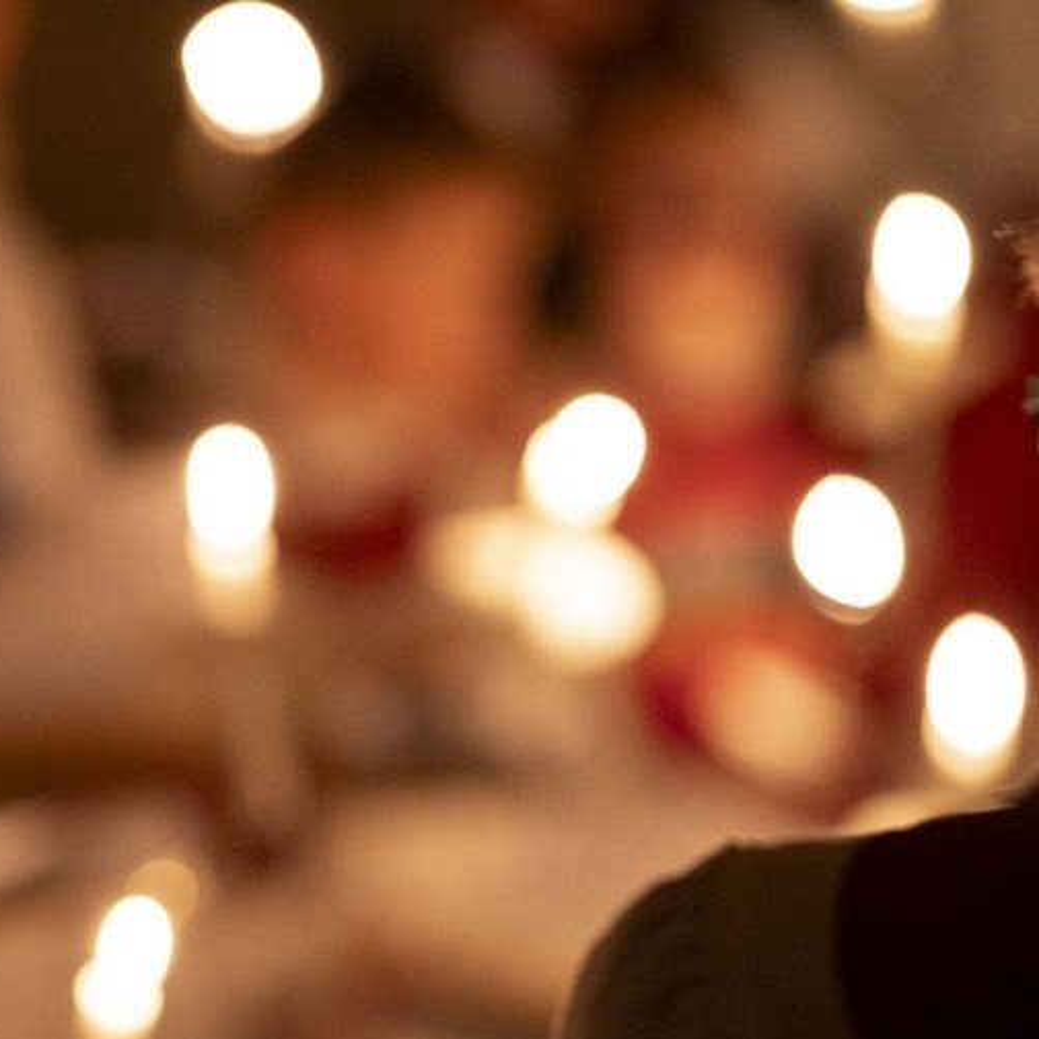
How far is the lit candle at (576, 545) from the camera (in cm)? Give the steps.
Endpoints: (587, 394), (587, 670)
Actual span ≈ 31.8 cm
Span in the image = 670 - 394 = 276 px
Focal length ≈ 4720 px
Depth = focal length * actual span / span in the image = 4720 * 31.8 / 276 = 543.8 cm
